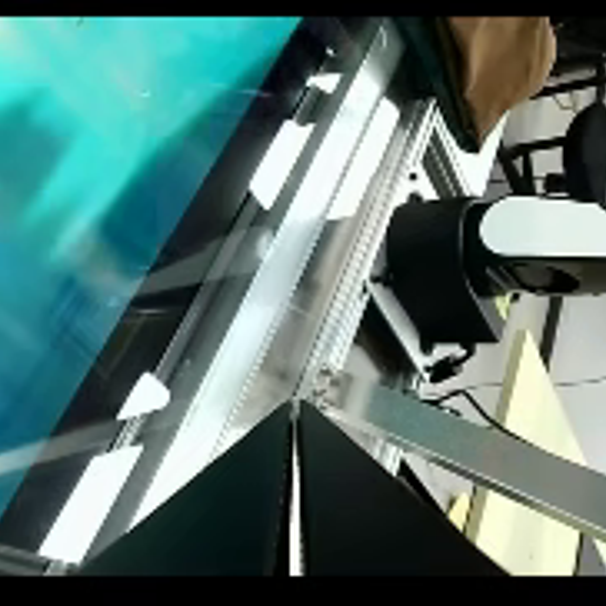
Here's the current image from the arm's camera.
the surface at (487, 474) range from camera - 50 centimetres
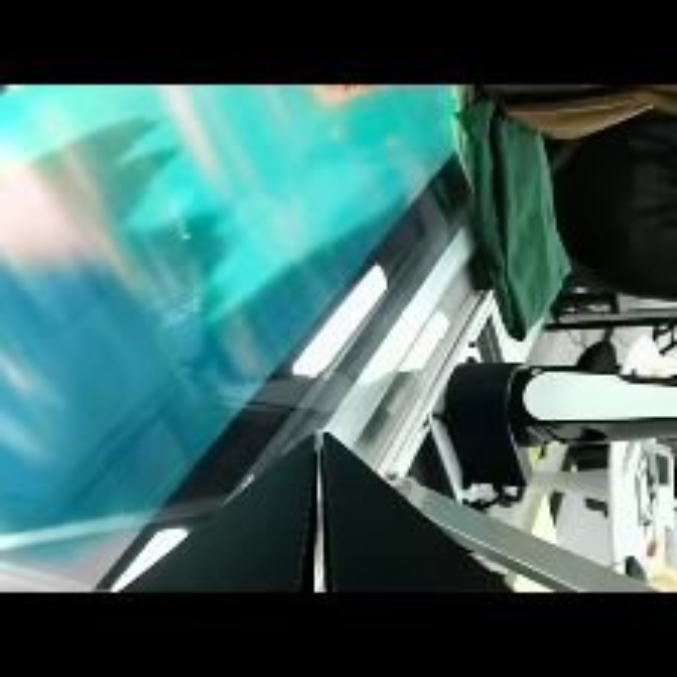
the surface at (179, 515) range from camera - 50 centimetres
